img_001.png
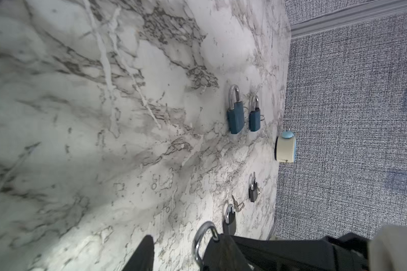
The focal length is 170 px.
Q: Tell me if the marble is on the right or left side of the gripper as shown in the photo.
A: left
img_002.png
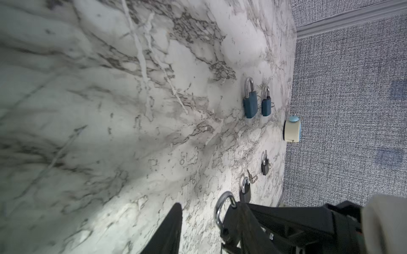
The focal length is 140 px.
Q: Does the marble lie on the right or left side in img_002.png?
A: left
